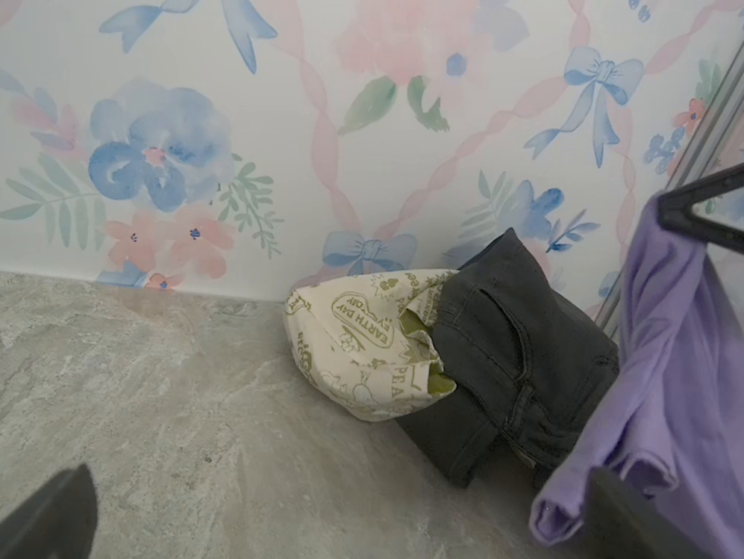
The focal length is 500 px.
What is the remaining forward travel for the fingers to reach the cream printed cloth at (357, 345), in centimetres? 33.7
Which way is the cream printed cloth at (357, 345), left or right of the gripper jaws? right
